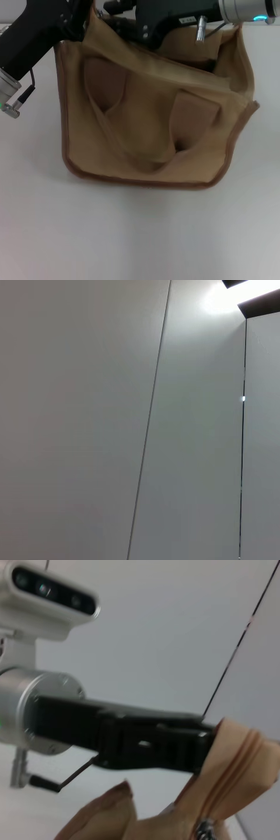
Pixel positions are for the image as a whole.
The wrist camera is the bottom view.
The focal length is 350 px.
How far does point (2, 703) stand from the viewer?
23.1cm

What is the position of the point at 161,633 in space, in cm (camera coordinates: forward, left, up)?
(70.6, -4.3, 13.2)

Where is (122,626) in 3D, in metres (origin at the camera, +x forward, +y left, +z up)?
(0.688, 0.033, 0.142)

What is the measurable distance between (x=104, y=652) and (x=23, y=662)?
44.2cm

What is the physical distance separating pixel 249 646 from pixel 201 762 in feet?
2.011

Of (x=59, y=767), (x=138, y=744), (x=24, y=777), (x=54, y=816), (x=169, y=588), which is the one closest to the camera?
(x=138, y=744)

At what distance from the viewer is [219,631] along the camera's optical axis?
0.722m

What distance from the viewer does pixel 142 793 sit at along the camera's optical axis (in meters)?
0.593

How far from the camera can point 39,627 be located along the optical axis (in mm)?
276

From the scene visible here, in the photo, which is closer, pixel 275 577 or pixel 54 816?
pixel 54 816

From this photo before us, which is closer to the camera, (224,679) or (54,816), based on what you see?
(54,816)

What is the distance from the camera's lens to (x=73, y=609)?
27.7 cm

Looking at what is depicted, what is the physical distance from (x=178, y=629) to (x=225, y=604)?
10.3 cm

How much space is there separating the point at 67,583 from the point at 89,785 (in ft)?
1.181

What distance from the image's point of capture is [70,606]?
275mm

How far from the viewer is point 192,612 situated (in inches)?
27.33

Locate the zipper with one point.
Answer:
(224, 793)

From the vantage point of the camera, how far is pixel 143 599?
66.9 cm
